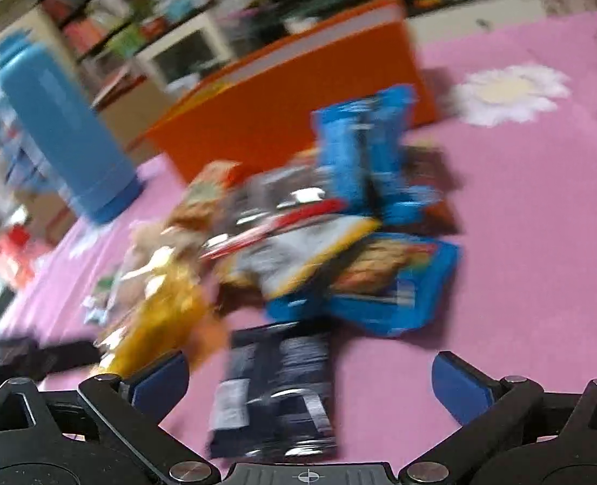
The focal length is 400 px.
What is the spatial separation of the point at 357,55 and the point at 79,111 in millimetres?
460

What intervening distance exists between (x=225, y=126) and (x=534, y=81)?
0.313 m

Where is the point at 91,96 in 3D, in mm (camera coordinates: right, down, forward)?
(-1328, -942, 2218)

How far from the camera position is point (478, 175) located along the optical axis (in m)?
0.261

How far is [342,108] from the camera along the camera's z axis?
0.266 meters

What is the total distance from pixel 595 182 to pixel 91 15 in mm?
2633

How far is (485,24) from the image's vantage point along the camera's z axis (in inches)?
50.78

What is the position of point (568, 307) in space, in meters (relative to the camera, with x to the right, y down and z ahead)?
(0.127, 0.029, 0.158)

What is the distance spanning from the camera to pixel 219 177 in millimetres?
336

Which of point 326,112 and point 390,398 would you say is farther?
point 326,112

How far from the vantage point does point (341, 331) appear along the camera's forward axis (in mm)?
215

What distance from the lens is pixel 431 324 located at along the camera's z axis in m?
0.192

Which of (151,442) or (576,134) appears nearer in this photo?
(151,442)

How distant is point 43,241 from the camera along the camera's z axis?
1479 millimetres

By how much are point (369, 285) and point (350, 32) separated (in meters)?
0.377

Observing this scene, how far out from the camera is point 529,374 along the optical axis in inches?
5.74

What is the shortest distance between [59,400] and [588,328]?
19.8 cm

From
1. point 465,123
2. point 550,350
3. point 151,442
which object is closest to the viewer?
point 151,442

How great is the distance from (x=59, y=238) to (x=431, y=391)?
1.617 meters

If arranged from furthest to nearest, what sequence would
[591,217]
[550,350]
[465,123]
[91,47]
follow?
[91,47] → [465,123] → [591,217] → [550,350]

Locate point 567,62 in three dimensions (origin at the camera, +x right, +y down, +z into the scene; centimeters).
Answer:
(28.3, -19.7, 32.9)

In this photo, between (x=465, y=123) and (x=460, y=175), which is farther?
(x=465, y=123)

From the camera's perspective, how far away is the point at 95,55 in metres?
2.111
